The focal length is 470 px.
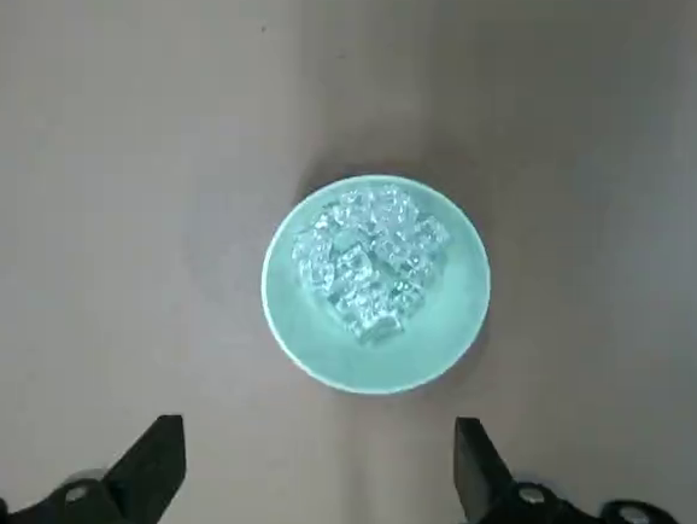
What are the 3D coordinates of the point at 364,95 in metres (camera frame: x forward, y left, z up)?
(0.299, -0.010, 0.105)

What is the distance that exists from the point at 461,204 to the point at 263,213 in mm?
133

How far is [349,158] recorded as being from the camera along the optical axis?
12.14 inches

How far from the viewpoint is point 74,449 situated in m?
0.365

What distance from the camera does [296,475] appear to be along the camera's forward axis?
1.201ft

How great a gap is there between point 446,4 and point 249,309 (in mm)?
236

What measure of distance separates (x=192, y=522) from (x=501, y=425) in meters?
0.263

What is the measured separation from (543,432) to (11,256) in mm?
410

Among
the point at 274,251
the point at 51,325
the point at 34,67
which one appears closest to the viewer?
the point at 274,251

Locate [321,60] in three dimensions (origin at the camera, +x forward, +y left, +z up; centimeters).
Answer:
(29.4, 1.7, 12.6)

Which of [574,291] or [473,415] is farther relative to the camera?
[473,415]

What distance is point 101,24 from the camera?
291mm

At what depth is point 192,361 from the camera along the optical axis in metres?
0.345

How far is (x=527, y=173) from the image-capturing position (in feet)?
1.011

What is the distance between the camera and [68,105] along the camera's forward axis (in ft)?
0.994

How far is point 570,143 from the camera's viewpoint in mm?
303

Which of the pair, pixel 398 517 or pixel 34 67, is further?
pixel 398 517

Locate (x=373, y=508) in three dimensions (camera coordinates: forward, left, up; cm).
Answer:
(37.2, -2.0, -19.9)

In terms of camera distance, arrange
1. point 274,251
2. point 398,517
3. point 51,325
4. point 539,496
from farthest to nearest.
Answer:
point 398,517 → point 51,325 → point 274,251 → point 539,496

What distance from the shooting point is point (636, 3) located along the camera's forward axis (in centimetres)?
28.3

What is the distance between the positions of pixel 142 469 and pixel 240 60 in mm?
255

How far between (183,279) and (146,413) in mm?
114

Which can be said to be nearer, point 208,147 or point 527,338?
point 208,147
